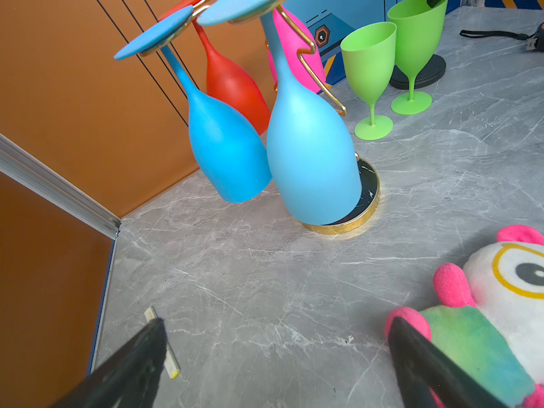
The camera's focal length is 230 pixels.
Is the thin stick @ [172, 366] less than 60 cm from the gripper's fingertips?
Yes

